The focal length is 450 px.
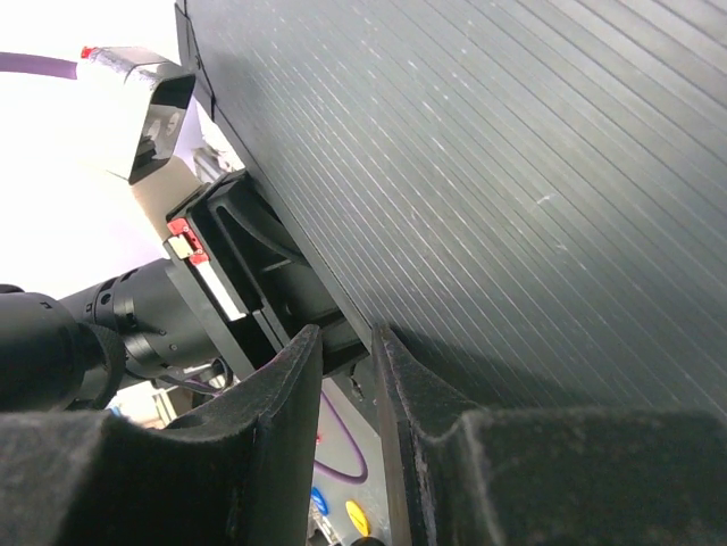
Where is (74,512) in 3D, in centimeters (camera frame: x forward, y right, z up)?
(3.2, -2.1, -1.7)

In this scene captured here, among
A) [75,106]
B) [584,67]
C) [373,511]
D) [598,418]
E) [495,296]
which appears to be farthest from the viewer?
[373,511]

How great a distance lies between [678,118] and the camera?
0.175 ft

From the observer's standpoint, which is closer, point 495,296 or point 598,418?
point 598,418

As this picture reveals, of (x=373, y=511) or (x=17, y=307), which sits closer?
(x=17, y=307)

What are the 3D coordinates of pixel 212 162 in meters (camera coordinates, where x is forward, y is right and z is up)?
(0.536, -0.186, 0.138)

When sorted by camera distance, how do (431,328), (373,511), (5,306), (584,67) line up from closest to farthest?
1. (584,67)
2. (431,328)
3. (5,306)
4. (373,511)

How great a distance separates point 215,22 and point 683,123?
0.15 metres

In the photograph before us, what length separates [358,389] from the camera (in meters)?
0.42

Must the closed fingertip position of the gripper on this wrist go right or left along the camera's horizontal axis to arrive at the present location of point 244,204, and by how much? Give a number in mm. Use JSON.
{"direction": "left", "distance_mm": 44}

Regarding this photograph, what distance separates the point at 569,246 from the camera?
7.0cm

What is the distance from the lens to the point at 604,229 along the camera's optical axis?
0.06 m

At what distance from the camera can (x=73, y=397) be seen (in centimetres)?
19.7

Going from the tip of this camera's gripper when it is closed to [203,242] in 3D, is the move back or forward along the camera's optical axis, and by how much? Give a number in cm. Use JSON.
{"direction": "forward", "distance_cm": 2.3}

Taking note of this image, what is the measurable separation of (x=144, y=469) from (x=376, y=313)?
9.1cm

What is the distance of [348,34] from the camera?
0.10 metres

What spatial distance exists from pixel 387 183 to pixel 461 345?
0.132ft

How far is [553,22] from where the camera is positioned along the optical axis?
0.203 ft

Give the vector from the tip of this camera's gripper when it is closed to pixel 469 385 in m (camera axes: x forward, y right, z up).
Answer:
(-0.044, 0.030, -0.006)

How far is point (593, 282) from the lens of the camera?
69 millimetres

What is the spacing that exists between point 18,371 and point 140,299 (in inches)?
1.94

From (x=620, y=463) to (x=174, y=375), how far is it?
219mm

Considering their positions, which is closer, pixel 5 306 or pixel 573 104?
pixel 573 104

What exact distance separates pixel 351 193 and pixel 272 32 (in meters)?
0.05

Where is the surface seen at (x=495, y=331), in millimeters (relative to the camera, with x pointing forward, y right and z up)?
(90, 26, -11)

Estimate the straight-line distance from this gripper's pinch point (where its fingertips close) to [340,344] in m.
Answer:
0.07

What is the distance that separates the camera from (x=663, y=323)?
0.06 m
